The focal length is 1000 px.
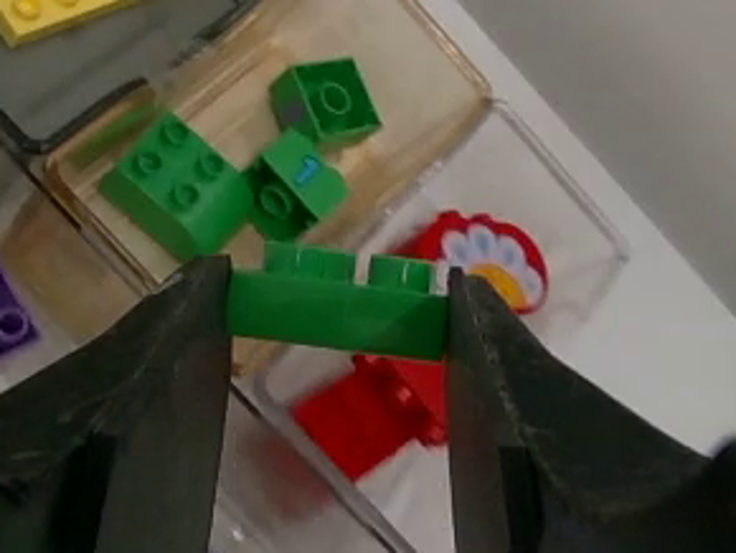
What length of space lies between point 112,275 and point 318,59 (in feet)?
0.534

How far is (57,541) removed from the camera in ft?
0.223

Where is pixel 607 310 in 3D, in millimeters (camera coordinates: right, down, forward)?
(111, 15, 463)

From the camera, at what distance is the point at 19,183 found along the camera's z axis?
27.1cm

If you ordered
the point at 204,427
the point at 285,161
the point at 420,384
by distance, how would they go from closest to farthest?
the point at 204,427, the point at 420,384, the point at 285,161

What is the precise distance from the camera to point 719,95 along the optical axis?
48.8cm

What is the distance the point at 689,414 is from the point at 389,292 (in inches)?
14.29

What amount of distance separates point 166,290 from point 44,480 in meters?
0.063

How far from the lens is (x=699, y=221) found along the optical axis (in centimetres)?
53.1

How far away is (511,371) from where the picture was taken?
102mm

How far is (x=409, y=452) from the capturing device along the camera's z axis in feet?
1.240

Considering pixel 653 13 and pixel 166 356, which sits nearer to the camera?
pixel 166 356

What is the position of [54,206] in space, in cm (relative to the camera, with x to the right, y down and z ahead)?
(-8.4, -1.9, 26.7)

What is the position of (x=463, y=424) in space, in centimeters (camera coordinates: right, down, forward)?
(1.0, 1.5, 10.6)

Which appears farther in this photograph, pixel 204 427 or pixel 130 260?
pixel 130 260

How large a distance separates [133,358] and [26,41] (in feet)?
0.885

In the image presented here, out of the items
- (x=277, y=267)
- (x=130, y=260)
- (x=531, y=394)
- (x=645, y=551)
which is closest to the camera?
(x=645, y=551)

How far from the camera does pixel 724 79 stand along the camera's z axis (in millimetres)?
481

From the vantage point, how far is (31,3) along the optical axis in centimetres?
33.5

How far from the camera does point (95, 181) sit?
33.5cm

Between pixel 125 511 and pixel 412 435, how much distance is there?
0.251m

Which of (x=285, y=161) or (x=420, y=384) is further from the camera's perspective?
(x=285, y=161)
